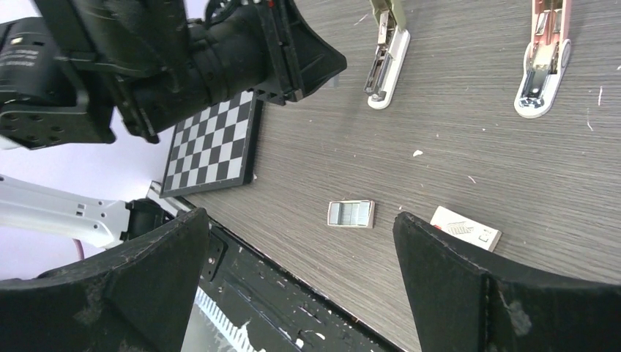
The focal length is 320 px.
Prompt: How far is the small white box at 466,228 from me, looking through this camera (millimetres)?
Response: Maybe 278 millimetres.

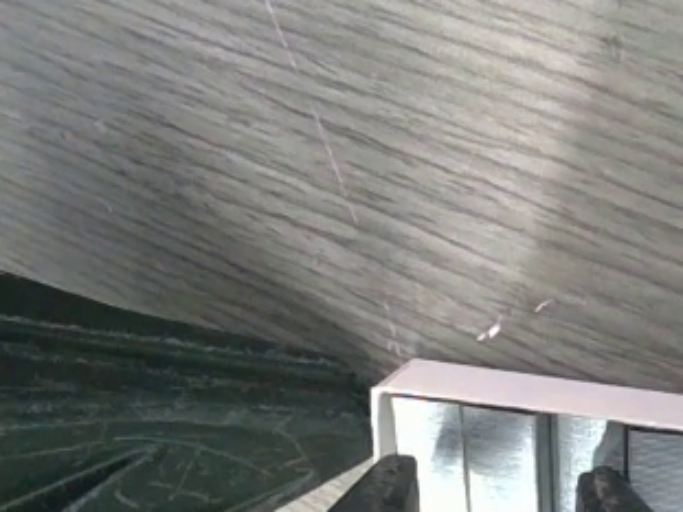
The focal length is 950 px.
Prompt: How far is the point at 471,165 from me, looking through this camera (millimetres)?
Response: Maybe 147 millimetres.

